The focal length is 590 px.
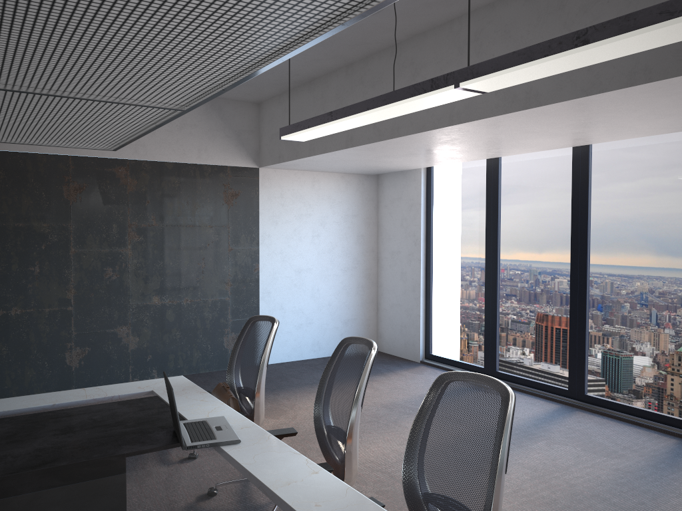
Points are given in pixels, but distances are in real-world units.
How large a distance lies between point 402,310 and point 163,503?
6.17 m

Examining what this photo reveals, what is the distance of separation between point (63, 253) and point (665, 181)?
595 cm

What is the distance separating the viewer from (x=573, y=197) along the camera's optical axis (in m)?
5.88

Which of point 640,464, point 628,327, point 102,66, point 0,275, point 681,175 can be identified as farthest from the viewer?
point 0,275

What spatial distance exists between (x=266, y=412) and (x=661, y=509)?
333cm

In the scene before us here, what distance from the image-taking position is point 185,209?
277 inches

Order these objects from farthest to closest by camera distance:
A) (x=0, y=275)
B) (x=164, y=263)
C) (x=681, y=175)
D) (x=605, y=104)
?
(x=164, y=263) > (x=0, y=275) > (x=681, y=175) > (x=605, y=104)

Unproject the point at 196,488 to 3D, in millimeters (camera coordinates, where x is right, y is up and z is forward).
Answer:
(-546, -881, 2228)

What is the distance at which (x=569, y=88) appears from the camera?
3668 mm

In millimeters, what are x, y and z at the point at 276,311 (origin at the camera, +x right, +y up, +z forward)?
(-841, -736, 7725)

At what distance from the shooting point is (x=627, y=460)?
446 centimetres

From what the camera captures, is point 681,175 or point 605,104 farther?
point 681,175

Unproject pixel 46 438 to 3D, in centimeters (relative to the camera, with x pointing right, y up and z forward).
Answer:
(-138, -86, 276)

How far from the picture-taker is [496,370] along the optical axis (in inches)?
267

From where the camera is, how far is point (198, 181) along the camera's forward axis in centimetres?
711

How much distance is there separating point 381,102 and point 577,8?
1.34 m

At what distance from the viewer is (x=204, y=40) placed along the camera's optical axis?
1.85 m

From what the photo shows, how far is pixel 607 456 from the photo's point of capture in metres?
4.53

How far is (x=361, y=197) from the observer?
8392mm

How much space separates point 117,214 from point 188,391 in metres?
3.66

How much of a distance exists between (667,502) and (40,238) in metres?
6.04

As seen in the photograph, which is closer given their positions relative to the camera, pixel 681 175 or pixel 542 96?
pixel 542 96
